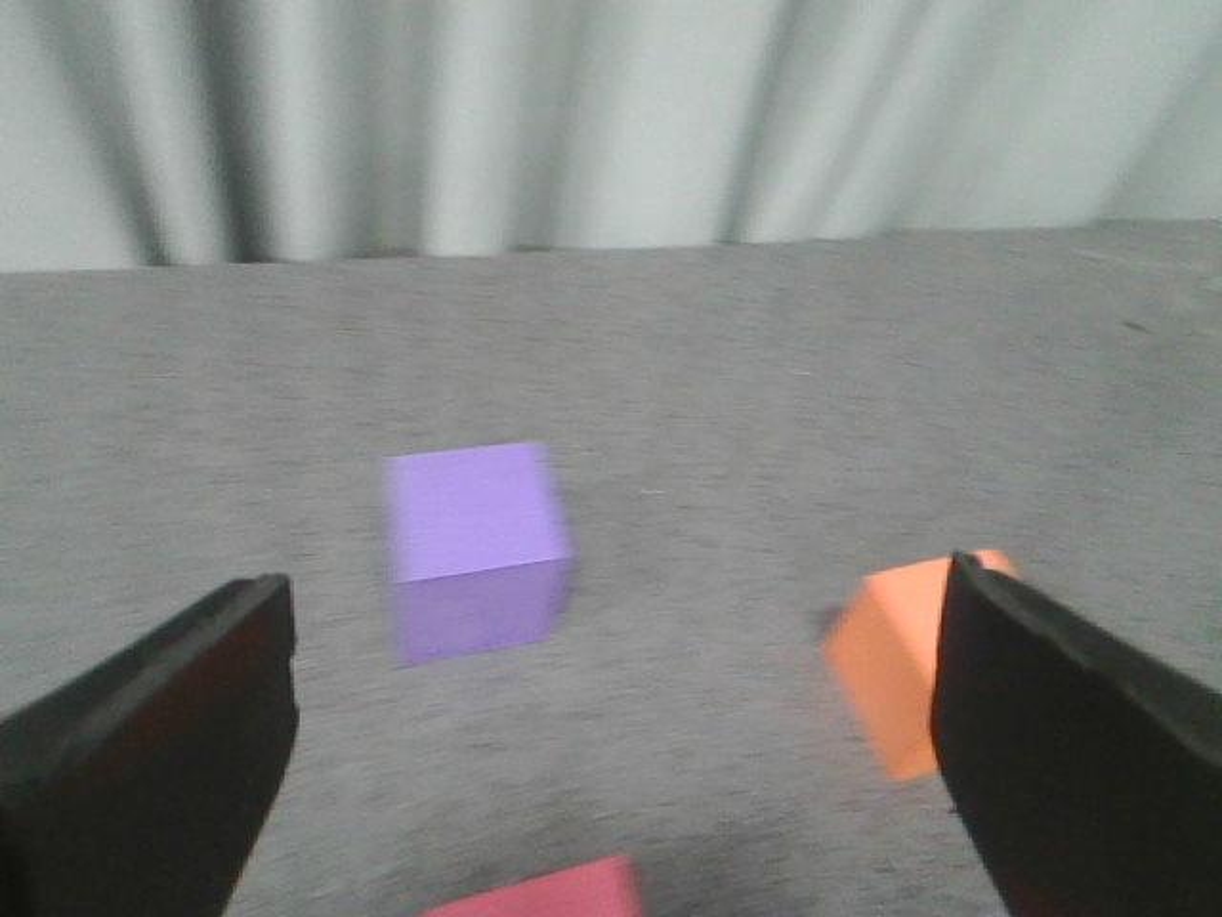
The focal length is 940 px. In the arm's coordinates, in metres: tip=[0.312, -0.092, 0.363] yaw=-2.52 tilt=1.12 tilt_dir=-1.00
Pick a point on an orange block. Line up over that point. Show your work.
Orange block: at (900, 660)
Where the gripper would land: below the picture
Offset right in the picture ≈ 0.141 m
Offset up in the picture ≈ 0.127 m
Picture right, in the arm's axes = (cos(yaw), sin(yaw)) = (cos(-2.52), sin(-2.52)) = (-0.813, -0.582)
Picture up, in the arm's axes = (-sin(yaw), cos(yaw)) = (0.582, -0.813)
Move = offset right × picture right + offset up × picture up = 0.141 × (-0.813, -0.582) + 0.127 × (0.582, -0.813) = (-0.041, -0.185) m
Goal = tip + move = (0.312, -0.092) + (-0.041, -0.185) = (0.271, -0.277) m
Length of the move = √((-0.041)² + (-0.185)²) = 0.189 m
Already lined up (within 0.02 m)? 0.189 ≥ 0.02, so no
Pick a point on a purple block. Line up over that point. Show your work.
Purple block: at (474, 547)
Where the gripper would land: below the picture
Offset right in the picture ≈ -0.024 m
Offset up in the picture ≈ 0.148 m
Picture right, in the arm's axes = (cos(yaw), sin(yaw)) = (cos(-2.52), sin(-2.52)) = (-0.813, -0.582)
Picture up, in the arm's axes = (-sin(yaw), cos(yaw)) = (0.582, -0.813)
Move = offset right × picture right + offset up × picture up = -0.024 × (-0.813, -0.582) + 0.148 × (0.582, -0.813) = (0.106, -0.106) m
Goal = tip + move = (0.312, -0.092) + (0.106, -0.106) = (0.418, -0.198) m
Length of the move = √(0.106² + (-0.106)²) = 0.150 m
Already lined up (within 0.02 m)? 0.150 ≥ 0.02, so no
